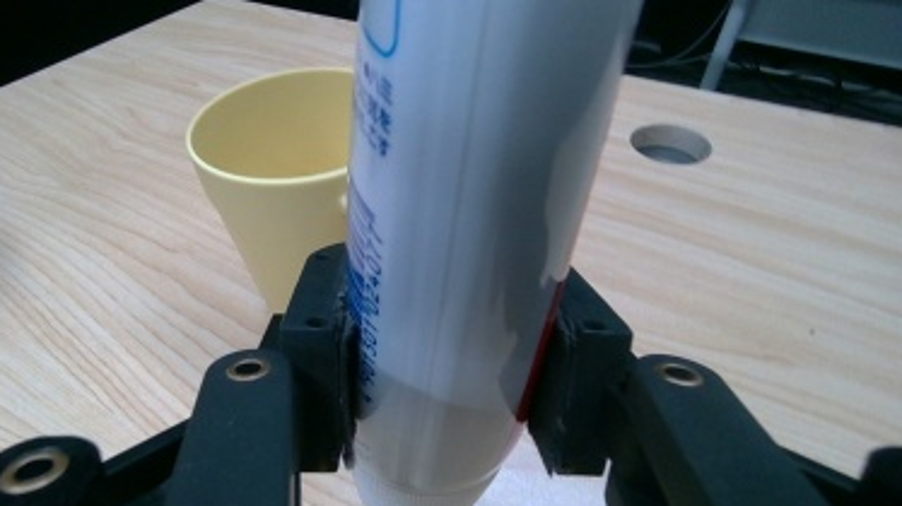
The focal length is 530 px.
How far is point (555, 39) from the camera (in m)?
0.050
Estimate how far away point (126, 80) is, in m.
0.483
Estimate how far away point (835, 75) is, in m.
1.633
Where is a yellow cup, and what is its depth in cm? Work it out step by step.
Pixel: (268, 133)
Edge pixels: (268, 78), (268, 304)
Size in pixels = 304 - 78 = 226 px
Real size ≈ 10.0 cm
Distance from the camera = focal length · real size / size in pixels = 530 · 10.0 / 226 = 23.5 cm
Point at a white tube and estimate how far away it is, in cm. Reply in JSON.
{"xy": [490, 59], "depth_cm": 5.1}
